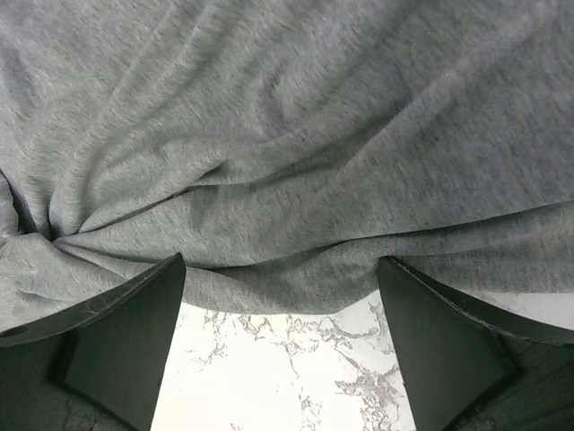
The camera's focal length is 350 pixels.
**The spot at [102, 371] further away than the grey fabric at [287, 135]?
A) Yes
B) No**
B) No

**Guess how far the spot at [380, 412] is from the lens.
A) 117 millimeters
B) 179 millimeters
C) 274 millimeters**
B) 179 millimeters

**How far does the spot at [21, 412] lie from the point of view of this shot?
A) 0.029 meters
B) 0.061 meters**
B) 0.061 meters

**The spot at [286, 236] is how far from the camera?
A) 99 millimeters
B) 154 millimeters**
B) 154 millimeters

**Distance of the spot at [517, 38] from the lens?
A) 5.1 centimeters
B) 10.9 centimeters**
B) 10.9 centimeters

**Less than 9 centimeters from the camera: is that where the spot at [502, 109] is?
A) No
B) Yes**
A) No

